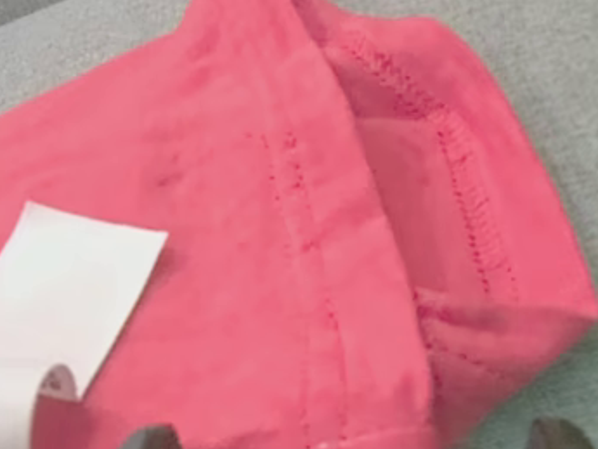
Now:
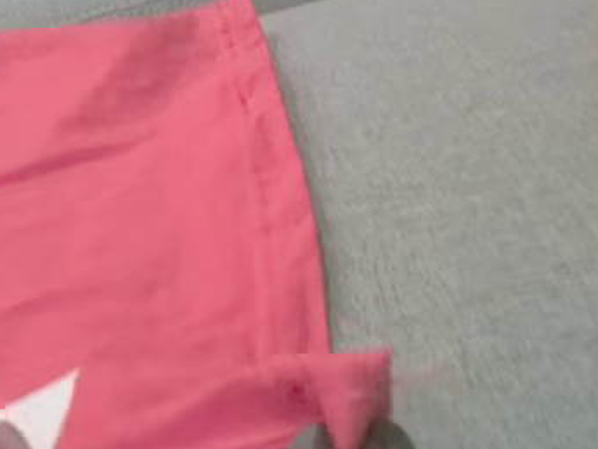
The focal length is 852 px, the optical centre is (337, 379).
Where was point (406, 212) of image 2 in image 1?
out of view
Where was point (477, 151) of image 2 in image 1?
out of view
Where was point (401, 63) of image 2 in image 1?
out of view
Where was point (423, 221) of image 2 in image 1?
out of view
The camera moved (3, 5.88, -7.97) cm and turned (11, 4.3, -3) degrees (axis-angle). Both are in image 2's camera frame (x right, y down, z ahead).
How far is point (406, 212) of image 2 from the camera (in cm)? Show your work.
Match in image 1: out of view, so can't triangulate
Estimated depth ≈ 21.3 cm
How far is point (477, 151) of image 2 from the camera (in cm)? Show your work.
Match in image 1: out of view, so can't triangulate
Estimated depth ≈ 22.7 cm
